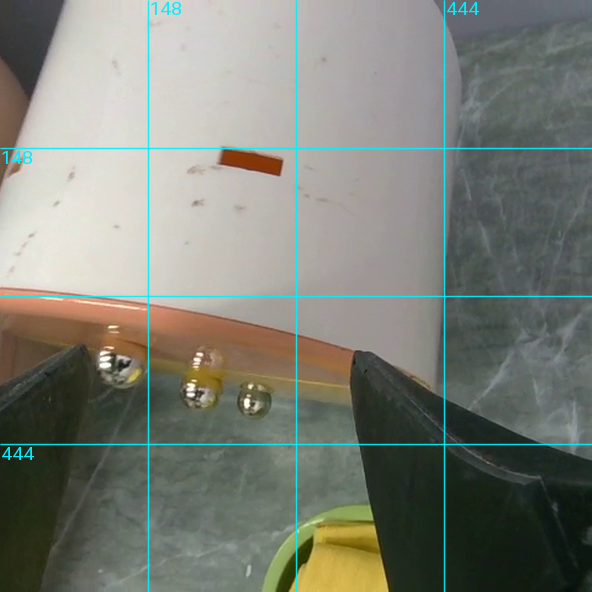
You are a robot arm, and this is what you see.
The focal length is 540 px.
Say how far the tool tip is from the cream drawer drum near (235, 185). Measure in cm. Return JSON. {"estimate_cm": 6.7}
